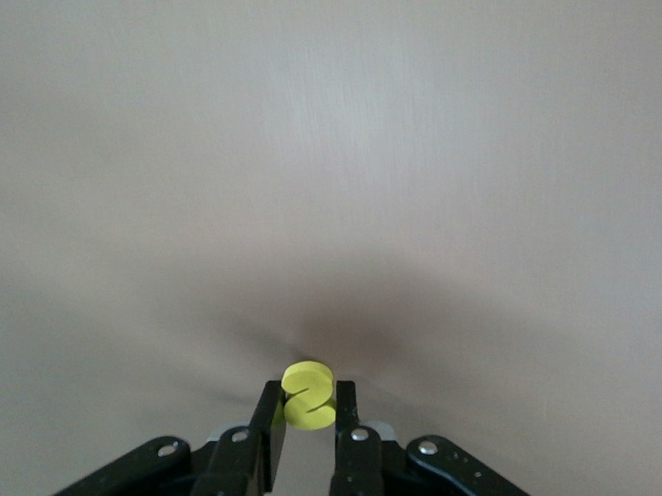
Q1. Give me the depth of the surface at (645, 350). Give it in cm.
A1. ~16.1 centimetres.

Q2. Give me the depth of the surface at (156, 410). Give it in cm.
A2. ~17.5 centimetres.

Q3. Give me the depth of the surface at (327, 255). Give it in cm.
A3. ~16.4 centimetres.

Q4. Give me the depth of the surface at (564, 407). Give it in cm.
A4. ~16.5 centimetres.

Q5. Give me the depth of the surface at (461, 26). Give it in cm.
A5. ~15.1 centimetres.

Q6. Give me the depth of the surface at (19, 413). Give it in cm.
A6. ~17.8 centimetres.

